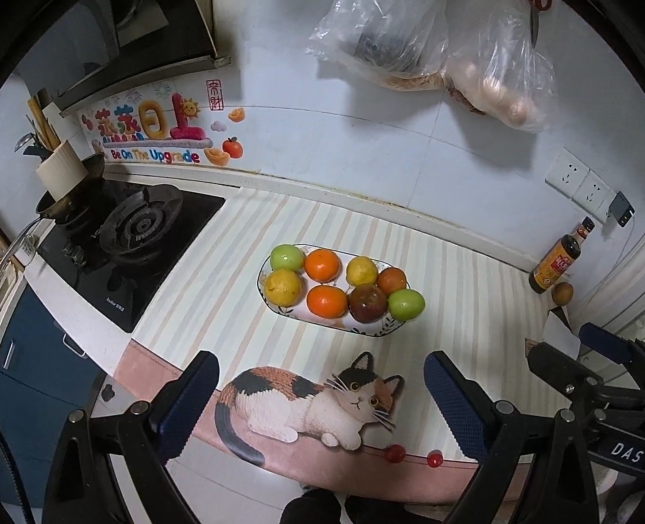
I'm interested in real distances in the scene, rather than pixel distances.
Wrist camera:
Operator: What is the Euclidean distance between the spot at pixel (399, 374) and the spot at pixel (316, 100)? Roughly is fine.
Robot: 52 cm
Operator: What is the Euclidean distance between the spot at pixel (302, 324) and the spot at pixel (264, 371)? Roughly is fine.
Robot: 10 cm
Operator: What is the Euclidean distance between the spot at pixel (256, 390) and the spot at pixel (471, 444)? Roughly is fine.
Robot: 36 cm
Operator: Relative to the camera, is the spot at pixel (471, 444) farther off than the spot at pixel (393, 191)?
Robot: No
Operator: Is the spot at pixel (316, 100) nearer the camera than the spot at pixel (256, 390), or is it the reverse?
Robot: The spot at pixel (256, 390)
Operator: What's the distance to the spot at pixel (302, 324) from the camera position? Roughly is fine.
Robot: 43 cm
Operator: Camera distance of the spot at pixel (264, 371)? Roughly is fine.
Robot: 38 cm
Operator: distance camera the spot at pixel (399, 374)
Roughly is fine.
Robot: 39 cm
